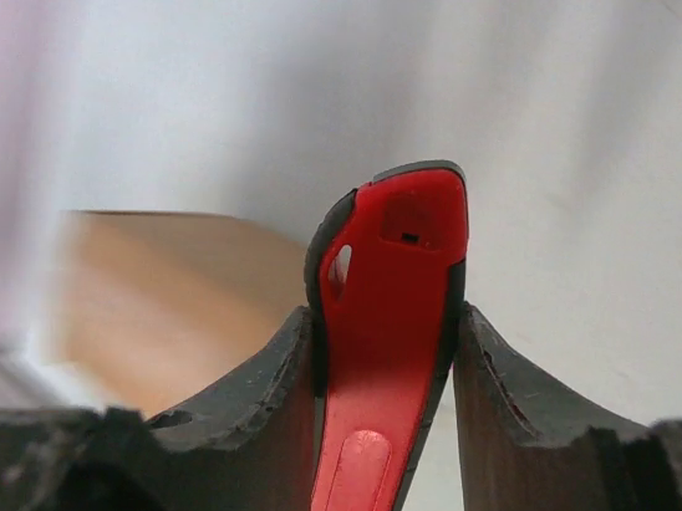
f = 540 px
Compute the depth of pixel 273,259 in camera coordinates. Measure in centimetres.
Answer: 32.8
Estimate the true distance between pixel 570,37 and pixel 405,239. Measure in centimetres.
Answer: 20.6
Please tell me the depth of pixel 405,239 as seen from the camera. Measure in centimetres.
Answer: 12.6
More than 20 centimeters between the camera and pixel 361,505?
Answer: No
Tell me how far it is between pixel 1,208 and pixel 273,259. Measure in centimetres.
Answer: 49.2
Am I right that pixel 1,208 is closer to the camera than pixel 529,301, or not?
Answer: No
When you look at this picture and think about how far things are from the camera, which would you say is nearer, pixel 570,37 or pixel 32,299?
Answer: pixel 570,37
